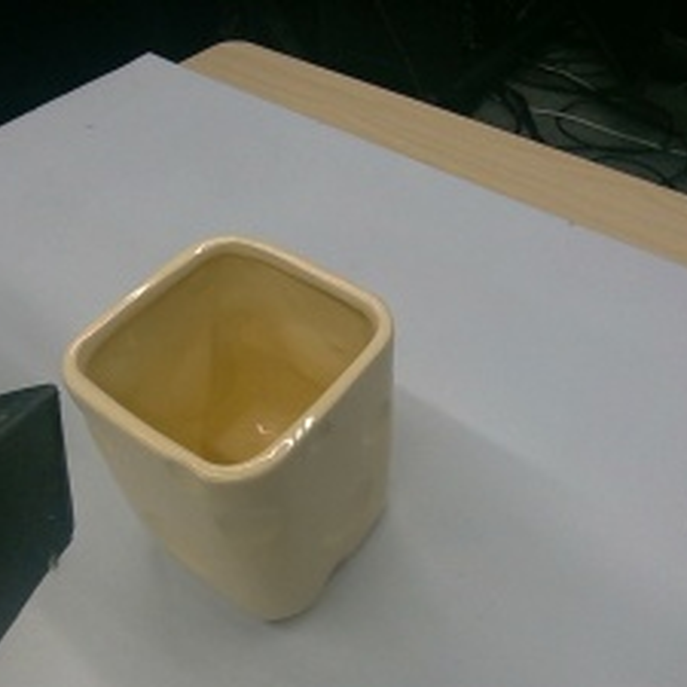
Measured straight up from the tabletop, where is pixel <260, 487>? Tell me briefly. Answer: Pixel <260, 487> is 103 mm above the tabletop.
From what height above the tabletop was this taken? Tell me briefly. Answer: The camera is 252 mm above the tabletop.
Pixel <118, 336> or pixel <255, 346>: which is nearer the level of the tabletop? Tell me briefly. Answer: Of pixel <118, 336> and pixel <255, 346>, pixel <255, 346> is lower.
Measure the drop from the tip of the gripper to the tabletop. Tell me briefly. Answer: The tool tip's height over the tabletop is 163 mm.
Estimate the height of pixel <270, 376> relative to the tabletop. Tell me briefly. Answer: Relative to the tabletop, the height of pixel <270, 376> is 48 mm.
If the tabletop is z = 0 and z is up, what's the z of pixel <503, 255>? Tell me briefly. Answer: Measured up from the tabletop, pixel <503, 255> is at 0 mm.
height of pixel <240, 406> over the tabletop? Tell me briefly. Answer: Measured up from the tabletop, pixel <240, 406> is at 31 mm.
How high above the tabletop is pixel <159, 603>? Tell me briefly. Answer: Measured up from the tabletop, pixel <159, 603> is at 0 mm.
